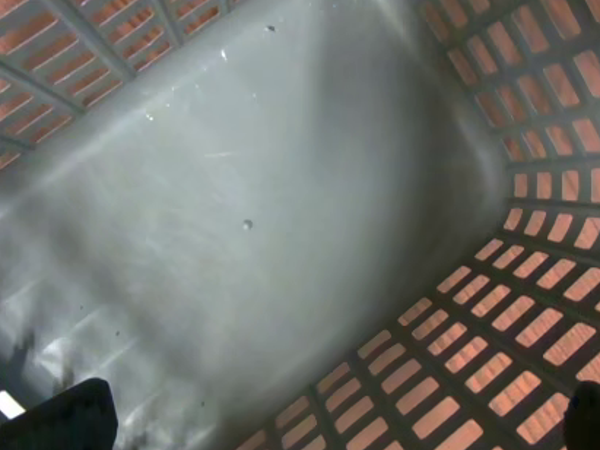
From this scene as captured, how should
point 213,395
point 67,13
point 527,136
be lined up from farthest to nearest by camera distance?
point 213,395 > point 527,136 > point 67,13

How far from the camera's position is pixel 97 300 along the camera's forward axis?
0.326 metres

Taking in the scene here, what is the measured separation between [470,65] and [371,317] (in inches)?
7.41

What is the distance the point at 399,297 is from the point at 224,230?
0.136 m

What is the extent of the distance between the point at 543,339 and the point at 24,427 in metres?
0.229

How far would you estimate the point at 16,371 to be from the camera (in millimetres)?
320

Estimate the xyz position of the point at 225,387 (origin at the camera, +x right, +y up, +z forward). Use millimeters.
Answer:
(-52, -116, 339)

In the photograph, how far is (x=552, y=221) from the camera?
0.299 metres

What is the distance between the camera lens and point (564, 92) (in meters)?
0.239

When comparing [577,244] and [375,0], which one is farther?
[375,0]

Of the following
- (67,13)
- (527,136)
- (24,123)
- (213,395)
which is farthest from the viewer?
(213,395)

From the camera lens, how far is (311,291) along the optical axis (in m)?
0.341

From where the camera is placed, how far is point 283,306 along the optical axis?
0.339 metres

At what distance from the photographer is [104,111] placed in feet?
1.032

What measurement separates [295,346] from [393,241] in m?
0.104

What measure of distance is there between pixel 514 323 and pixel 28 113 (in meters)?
0.287

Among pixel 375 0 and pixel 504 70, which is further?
pixel 375 0

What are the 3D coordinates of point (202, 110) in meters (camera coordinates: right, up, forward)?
(-0.064, 0.076, 0.323)

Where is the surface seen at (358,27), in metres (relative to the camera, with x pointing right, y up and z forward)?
(0.041, 0.136, 0.329)

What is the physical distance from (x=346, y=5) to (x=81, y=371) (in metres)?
0.308

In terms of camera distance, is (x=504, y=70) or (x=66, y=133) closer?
(x=504, y=70)

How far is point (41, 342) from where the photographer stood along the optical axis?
324 millimetres

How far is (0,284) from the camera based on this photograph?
0.319 meters
